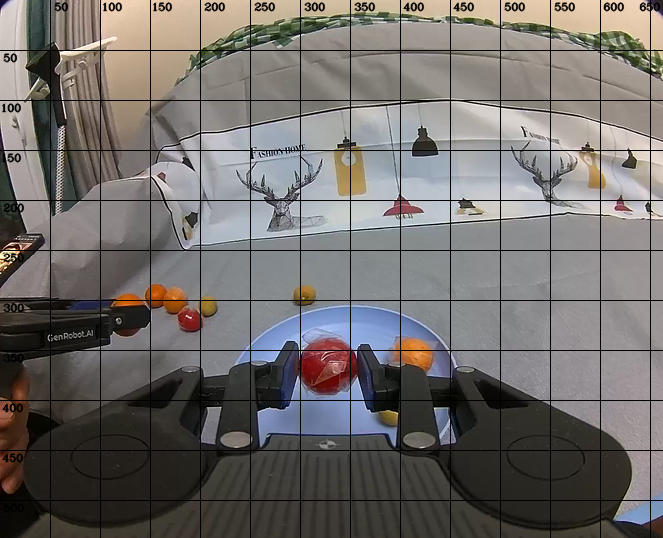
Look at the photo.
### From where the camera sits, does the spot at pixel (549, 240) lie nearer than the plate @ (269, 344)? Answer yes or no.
no

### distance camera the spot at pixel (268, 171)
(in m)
0.664

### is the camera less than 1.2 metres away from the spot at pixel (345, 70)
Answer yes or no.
yes

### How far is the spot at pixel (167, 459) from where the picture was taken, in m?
0.046

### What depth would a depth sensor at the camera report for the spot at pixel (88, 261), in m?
0.347

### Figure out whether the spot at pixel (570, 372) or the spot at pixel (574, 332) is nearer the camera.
spot at pixel (570, 372)

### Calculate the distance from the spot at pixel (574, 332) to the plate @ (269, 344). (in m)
0.338

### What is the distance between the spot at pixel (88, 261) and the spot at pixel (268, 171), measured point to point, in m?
0.437

